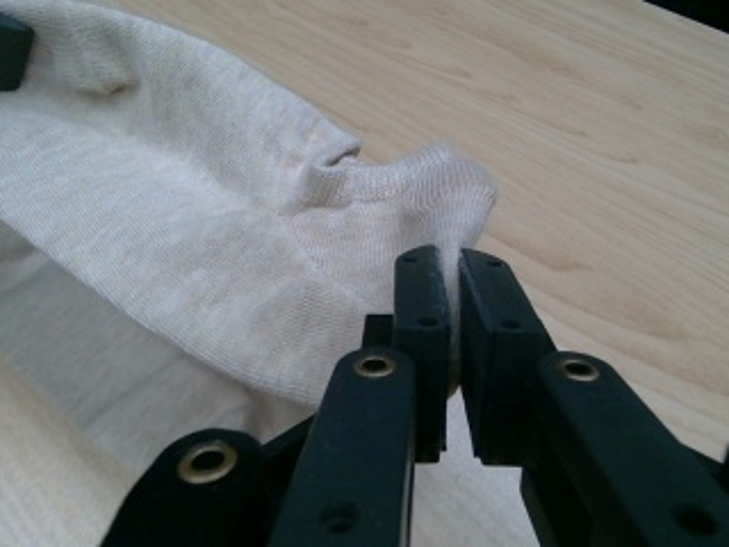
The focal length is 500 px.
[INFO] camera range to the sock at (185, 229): 12 centimeters.
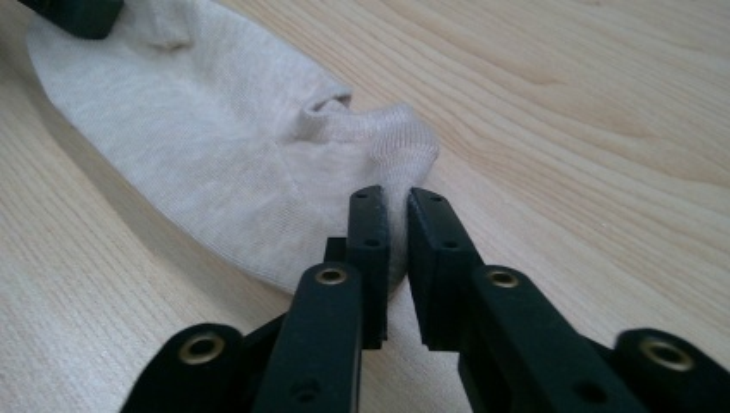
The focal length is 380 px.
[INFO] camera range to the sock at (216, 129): 15 centimeters.
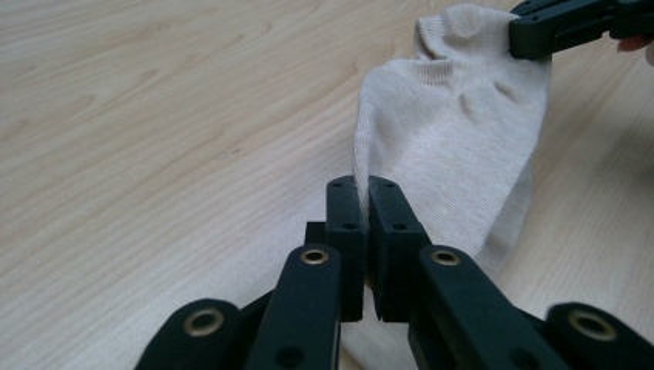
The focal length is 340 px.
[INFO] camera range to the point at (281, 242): 18 centimeters.
